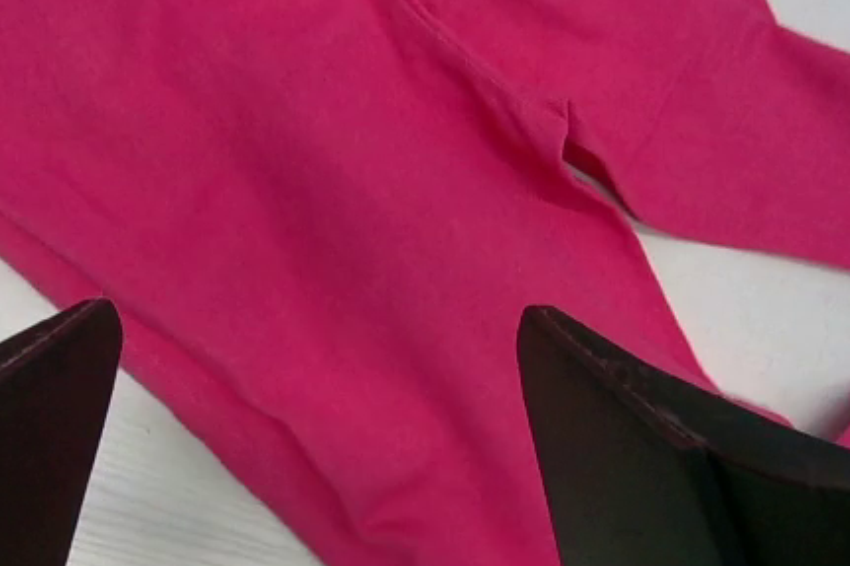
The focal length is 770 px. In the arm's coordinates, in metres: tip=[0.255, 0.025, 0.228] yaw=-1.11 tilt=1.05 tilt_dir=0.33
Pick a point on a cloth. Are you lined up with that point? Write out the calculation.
Cloth: pixel (247, 34)
Going straight down, the gripper lands at: (235, 333)
Gap right in the image ≈ 0.001 m
Gap up in the image ≈ 0.142 m
Image right, in the arm's axes = (cos(yaw), sin(yaw)) = (cos(-1.11), sin(-1.11)) = (0.445, -0.896)
Image up, in the arm's axes = (-sin(yaw), cos(yaw)) = (0.896, 0.445)
Move = gap right · image right + gap up · image up = 0.001 · (0.445, -0.896) + 0.142 · (0.896, 0.445) = (0.128, 0.062) m
Target = tip + move = (0.255, 0.025) + (0.128, 0.062) = (0.383, 0.087) m
Distance to move = √(0.128² + 0.062²) = 0.142 m
Lined up (within 0.02 m)? 0.142 ≥ 0.02, so no
